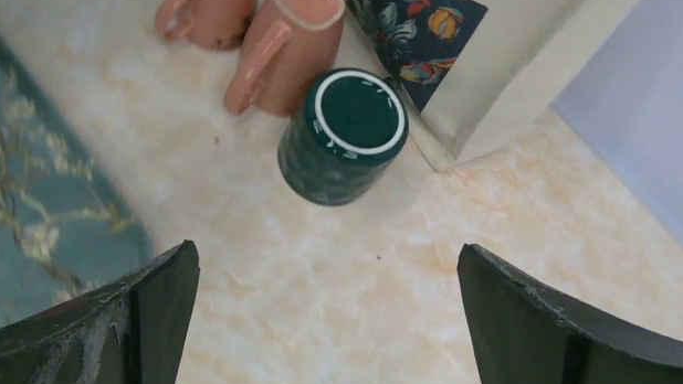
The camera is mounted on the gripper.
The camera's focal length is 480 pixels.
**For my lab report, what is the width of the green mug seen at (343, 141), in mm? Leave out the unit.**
73

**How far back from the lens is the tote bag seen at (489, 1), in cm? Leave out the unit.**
33.0

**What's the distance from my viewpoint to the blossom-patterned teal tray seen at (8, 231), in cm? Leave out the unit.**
31.7

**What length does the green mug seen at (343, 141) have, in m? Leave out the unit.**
0.112

